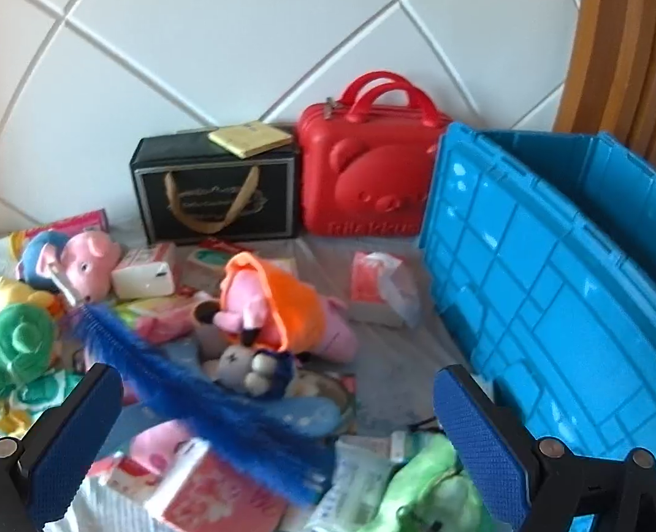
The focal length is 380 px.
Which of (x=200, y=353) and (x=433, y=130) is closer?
(x=200, y=353)

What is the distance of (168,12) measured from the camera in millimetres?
489

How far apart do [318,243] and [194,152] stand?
27.7 centimetres

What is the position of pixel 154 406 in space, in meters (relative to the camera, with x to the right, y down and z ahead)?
(-0.162, 0.137, 0.318)

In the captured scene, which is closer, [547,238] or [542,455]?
[542,455]

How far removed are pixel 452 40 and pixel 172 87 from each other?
0.555 m

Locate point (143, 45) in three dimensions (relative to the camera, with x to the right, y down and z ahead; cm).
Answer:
(-30.7, -38.2, 51.3)

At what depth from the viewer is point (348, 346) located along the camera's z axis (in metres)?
0.496

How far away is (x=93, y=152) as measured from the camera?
2.014 feet

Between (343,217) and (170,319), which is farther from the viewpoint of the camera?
(343,217)

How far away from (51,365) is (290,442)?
0.359m

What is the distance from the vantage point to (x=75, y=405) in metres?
0.076

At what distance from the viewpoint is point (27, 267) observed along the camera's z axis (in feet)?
1.496

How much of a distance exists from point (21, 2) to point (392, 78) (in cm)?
69.1

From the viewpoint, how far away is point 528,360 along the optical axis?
34.9cm

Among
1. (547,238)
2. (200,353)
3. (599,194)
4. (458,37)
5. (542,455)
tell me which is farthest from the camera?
(458,37)

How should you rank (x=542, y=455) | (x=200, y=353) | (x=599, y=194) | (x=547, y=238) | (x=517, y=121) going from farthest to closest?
(x=517, y=121) > (x=599, y=194) > (x=200, y=353) > (x=547, y=238) > (x=542, y=455)

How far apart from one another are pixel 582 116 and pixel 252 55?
2.434 feet

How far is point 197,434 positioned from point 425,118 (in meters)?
0.574

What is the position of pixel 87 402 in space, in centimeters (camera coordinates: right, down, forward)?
(-6.1, 3.6, 7.9)

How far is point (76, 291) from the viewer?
1.243 ft

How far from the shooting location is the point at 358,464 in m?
0.372

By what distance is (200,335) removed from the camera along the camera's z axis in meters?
0.445
